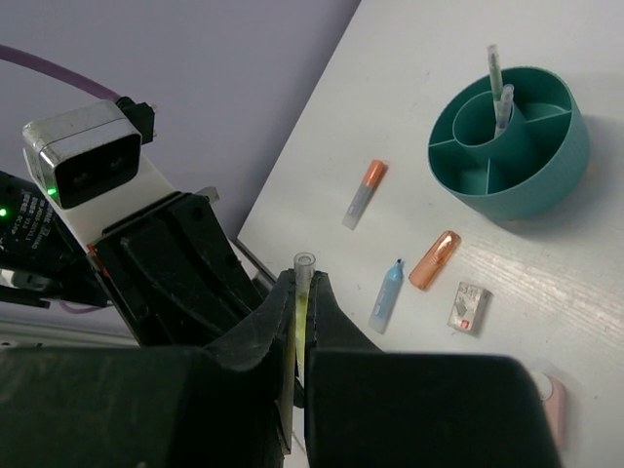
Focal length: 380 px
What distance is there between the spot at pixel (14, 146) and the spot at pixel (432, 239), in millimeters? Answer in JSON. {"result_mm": 692}
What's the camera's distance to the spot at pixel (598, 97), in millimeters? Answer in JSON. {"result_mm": 420}
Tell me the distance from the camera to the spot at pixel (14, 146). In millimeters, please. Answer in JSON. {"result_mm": 635}
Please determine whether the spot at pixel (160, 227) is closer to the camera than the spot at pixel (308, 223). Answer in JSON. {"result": true}
